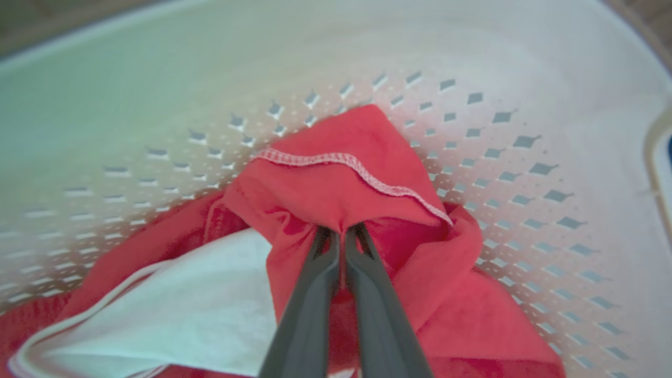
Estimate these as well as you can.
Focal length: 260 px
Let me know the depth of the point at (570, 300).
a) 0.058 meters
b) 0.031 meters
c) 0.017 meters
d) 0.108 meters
d
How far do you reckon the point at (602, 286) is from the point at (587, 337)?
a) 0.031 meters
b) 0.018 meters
a
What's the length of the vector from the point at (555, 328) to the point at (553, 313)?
0.010 meters
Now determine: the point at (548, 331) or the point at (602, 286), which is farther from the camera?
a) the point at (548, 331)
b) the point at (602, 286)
a
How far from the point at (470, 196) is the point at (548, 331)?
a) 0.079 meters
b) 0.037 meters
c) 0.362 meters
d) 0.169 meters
a
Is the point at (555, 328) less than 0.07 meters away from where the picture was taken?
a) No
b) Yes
a
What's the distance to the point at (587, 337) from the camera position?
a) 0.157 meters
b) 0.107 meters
b
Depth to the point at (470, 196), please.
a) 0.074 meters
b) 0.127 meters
b
